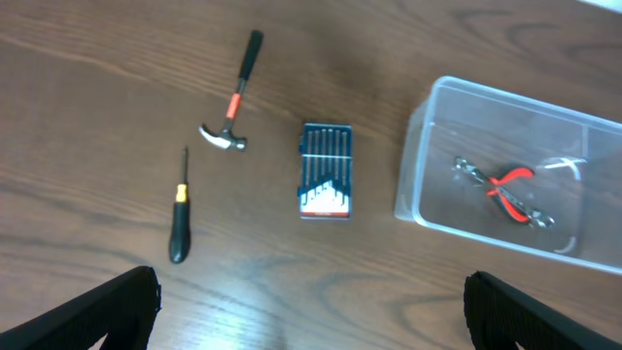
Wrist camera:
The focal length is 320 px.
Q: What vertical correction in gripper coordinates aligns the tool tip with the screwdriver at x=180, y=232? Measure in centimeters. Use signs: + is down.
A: 16.7
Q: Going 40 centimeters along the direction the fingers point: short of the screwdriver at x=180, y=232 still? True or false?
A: False.
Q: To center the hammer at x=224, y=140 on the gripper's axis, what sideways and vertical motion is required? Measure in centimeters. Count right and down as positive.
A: -12.1, 7.4
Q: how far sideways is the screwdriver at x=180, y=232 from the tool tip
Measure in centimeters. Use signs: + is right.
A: -16.7
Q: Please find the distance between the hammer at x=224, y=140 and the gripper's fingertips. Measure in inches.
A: 14.3
